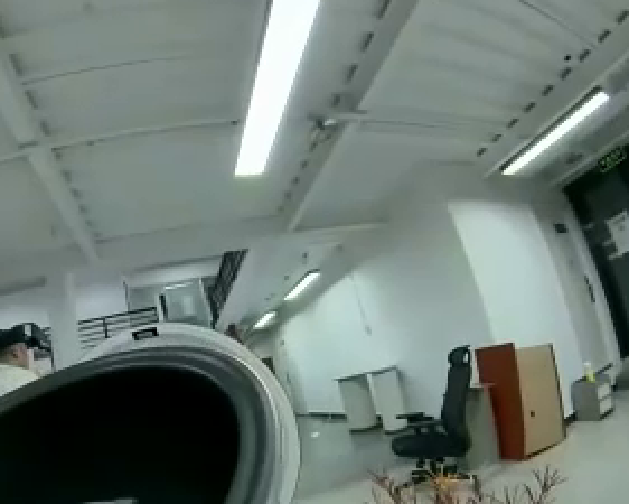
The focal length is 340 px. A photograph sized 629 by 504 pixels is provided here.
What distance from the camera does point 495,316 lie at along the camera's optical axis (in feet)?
10.032

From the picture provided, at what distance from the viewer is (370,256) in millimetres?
4408

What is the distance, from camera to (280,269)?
16.335 ft

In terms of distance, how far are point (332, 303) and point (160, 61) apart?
4048mm

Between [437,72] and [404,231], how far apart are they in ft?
5.789

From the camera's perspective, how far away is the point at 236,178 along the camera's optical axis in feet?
9.453

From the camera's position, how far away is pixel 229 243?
11.143 ft

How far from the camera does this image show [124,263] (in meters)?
2.938

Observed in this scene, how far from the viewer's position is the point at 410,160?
3.485 meters

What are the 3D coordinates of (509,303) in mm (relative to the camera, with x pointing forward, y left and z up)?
(3192, -1849, -398)

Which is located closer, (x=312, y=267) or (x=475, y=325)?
(x=475, y=325)

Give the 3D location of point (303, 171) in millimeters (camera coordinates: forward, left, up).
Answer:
(3097, 83, 707)

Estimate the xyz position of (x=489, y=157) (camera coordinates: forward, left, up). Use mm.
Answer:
(3739, -1869, 1032)

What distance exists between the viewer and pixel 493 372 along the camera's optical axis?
2864 mm

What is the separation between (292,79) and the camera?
1.629m

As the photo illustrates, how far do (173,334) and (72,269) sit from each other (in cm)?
319.6

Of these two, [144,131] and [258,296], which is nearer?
[144,131]

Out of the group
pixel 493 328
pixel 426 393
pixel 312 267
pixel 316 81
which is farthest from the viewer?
pixel 312 267

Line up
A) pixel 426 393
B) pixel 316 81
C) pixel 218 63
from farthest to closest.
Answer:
pixel 426 393, pixel 316 81, pixel 218 63

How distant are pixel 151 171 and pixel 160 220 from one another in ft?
2.372

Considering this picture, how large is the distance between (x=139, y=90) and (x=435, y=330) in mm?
3315

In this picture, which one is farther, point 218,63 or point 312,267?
point 312,267

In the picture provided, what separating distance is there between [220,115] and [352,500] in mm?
3059
